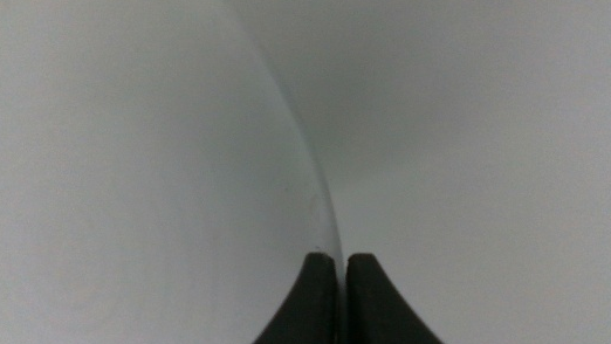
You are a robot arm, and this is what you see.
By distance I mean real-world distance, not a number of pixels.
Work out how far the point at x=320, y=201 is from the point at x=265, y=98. approx. 4.9 cm
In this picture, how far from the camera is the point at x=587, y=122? approx. 19.9 cm
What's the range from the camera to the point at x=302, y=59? approx. 22.1 cm
